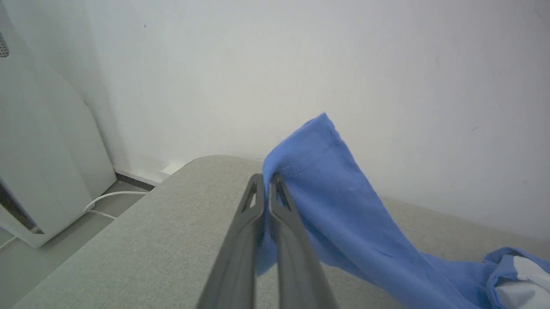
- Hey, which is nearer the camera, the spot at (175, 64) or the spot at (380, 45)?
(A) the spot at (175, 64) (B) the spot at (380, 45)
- B
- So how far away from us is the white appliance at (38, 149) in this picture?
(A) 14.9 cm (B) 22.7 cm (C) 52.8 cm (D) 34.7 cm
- C
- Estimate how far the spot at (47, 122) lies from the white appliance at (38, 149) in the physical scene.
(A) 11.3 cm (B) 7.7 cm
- B
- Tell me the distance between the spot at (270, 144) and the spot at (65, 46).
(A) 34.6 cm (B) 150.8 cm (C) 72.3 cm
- C
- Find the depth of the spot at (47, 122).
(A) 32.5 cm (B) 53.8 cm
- B
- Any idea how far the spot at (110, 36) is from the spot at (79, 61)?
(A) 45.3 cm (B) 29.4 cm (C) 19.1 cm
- C
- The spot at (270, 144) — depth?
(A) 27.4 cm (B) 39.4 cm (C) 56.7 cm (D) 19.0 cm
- C
